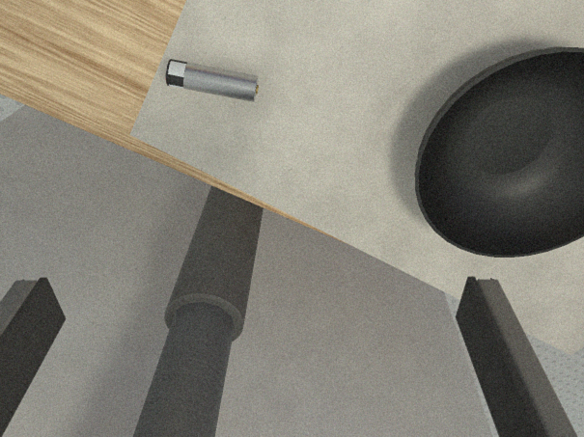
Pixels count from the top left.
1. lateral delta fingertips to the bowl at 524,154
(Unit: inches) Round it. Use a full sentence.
The TCP must translate sideways to align with the bowl, by 8 in right.
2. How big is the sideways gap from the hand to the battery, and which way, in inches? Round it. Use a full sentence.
The left-right offset of the battery with respect to the end effector is 2 in left.
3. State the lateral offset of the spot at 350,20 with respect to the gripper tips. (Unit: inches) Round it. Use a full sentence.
The arm's lateral step to align the jaws with the spot at 350,20 is 2 in right.
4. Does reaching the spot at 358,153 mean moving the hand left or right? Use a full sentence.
To bring the tool in line with the spot at 358,153, nudge it right.
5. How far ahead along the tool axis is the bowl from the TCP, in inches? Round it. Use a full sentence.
To be level with the bowl, the gripper must still advance 10 in.
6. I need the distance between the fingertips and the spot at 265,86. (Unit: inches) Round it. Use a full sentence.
The spot at 265,86 sits 11 in from the gripper's fingertips.
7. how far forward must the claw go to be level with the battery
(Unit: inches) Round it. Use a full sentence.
The forward distance from the fingertips along the approach axis to the battery is 10 in.
